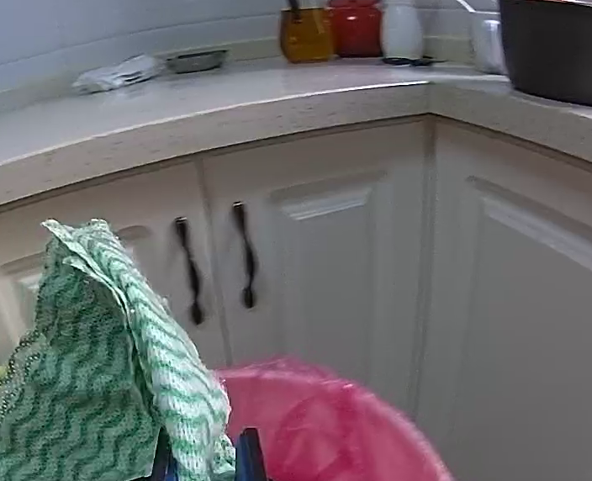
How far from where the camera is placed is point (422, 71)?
679mm

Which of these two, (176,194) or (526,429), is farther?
(526,429)

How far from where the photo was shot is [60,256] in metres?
0.131

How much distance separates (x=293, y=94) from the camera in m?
0.529

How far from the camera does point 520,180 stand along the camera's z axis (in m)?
0.526

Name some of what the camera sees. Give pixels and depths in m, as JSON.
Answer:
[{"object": "green wavy-patterned cloth", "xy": [92, 412], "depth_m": 0.133}, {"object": "cluttered counter", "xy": [571, 59], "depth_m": 0.441}, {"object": "bin", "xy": [377, 454], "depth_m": 0.290}]

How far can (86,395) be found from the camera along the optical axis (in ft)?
0.437

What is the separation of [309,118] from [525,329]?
343mm

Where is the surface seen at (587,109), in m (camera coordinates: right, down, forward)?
(0.289, -0.136, 0.442)

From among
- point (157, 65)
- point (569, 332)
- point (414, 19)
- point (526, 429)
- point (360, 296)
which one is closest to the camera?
point (569, 332)

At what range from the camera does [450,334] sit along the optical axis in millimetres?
708

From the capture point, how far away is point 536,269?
535 millimetres

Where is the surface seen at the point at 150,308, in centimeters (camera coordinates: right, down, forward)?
(-3.5, 1.6, 12.0)

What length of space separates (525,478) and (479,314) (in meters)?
0.230

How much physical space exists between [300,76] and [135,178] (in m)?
0.289

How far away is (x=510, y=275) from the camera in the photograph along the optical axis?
1.898 feet

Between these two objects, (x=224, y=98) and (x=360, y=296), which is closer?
(x=224, y=98)

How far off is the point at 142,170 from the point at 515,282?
429mm
